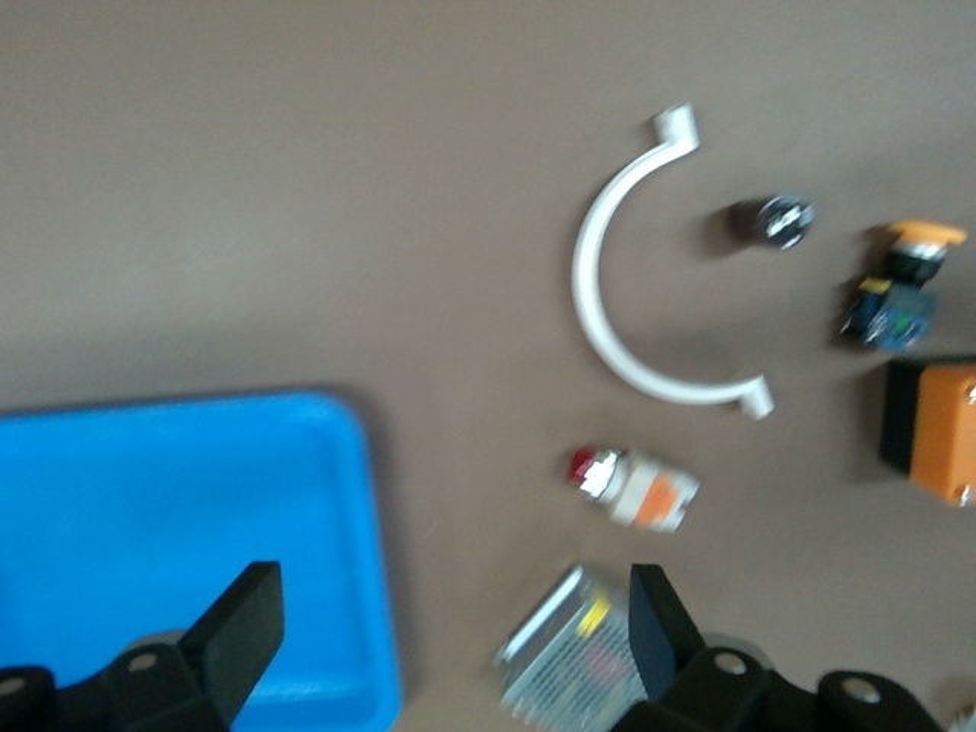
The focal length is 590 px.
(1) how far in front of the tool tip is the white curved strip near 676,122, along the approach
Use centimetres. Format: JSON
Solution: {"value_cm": 19.0}
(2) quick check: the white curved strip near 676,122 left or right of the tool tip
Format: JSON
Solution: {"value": "right"}
